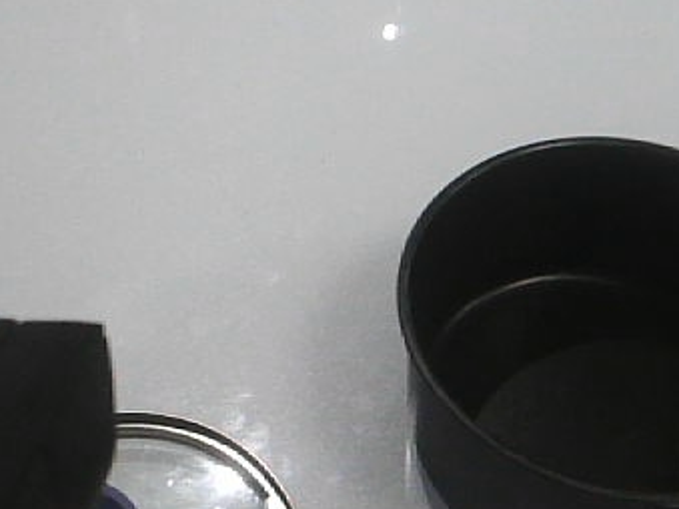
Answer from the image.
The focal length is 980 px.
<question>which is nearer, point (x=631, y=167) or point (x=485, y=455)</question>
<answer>Point (x=485, y=455)</answer>
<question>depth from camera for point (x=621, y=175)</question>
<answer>41.5cm</answer>
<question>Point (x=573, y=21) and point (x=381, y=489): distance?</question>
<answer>34.6cm</answer>
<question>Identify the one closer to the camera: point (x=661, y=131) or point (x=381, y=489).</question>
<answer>Point (x=381, y=489)</answer>
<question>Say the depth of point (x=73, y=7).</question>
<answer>64.4cm</answer>
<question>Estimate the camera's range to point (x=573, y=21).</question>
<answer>61.6cm</answer>
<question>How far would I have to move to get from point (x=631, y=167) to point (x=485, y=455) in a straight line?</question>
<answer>14.9cm</answer>
